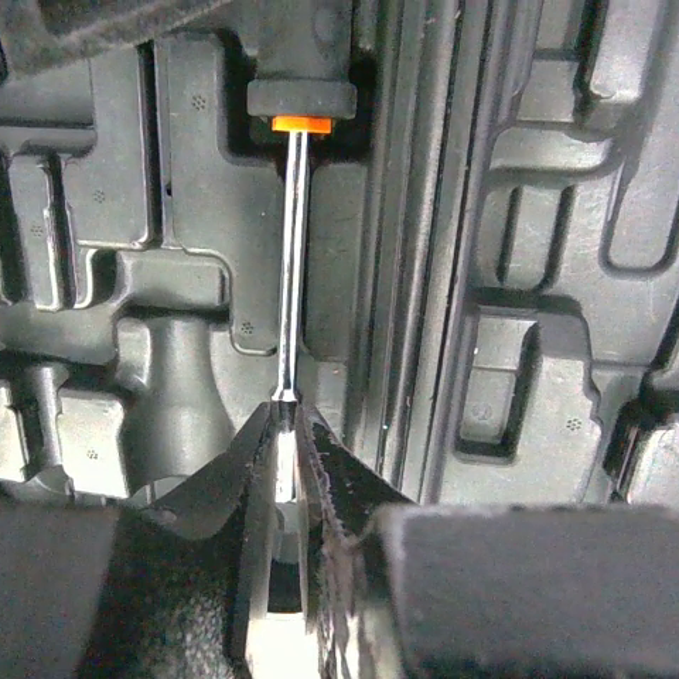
**Question:** find the forward offset of the screwdriver at column 302, row 88 from the fingertips along the gripper's pointing direction
Answer in metres. A rough figure will do.
**Answer:** 0.04m

**Question:** Work out how far the gripper fingertips are from the tool case at column 521, row 317. Answer in metres. A rough figure will do.
**Answer:** 0.07m

**Question:** If the jaws kept going straight ahead, would they pass within 0.05m of the screwdriver at column 302, row 88?
**Answer:** no

